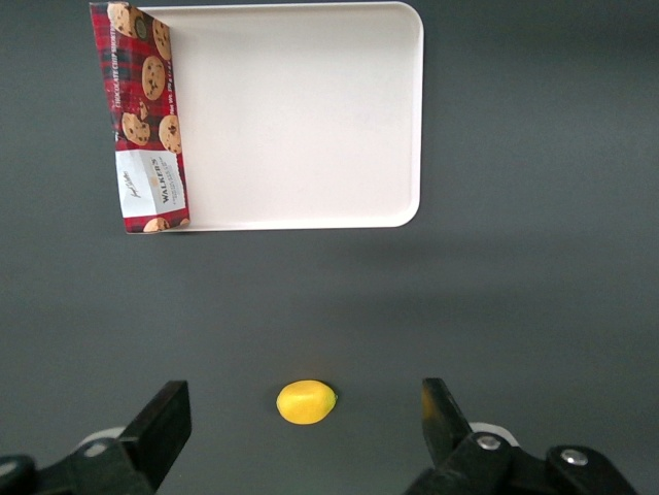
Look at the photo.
(1) Relative to the camera, is the surface at [292, 53] farther off than the surface at [163, 452]? Yes or no?
Solution: yes
(2) how far away is the lemon from the camera in this shot
Don't guess: give "NOT_FOUND" if it isn't shown.
Solution: That's 55.5 cm.
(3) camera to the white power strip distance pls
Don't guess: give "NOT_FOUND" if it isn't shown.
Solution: NOT_FOUND
